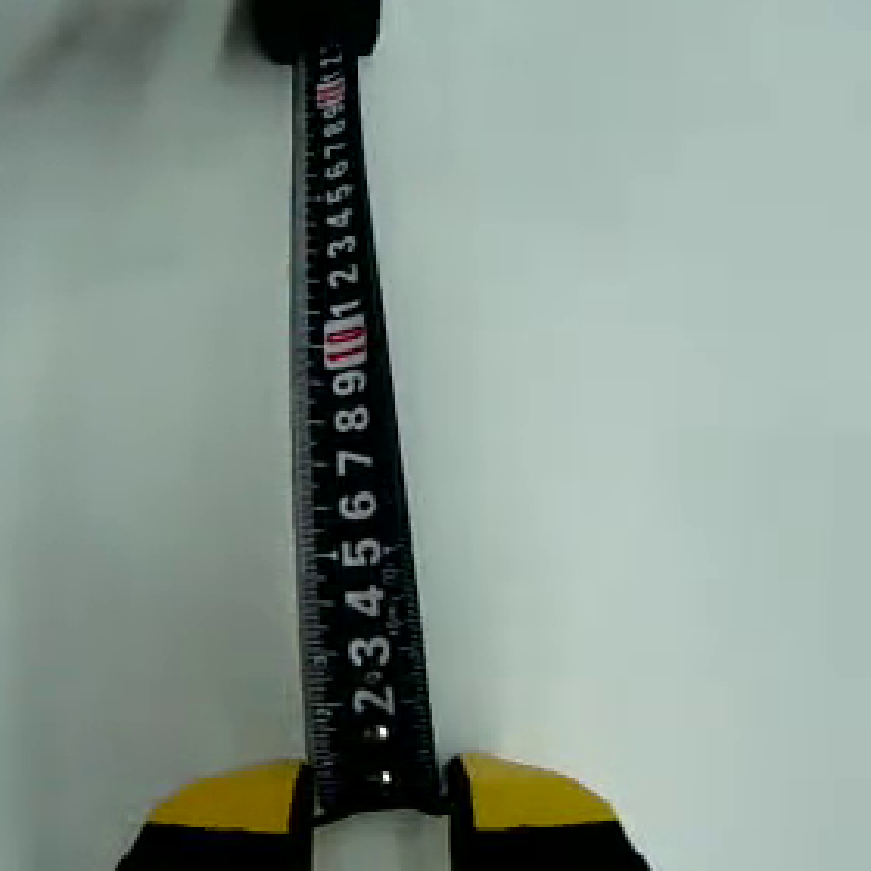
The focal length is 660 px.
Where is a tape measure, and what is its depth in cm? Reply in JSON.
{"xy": [368, 723], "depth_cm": 11.5}
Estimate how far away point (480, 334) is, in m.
0.163
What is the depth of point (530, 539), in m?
0.143
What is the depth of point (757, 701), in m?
0.125
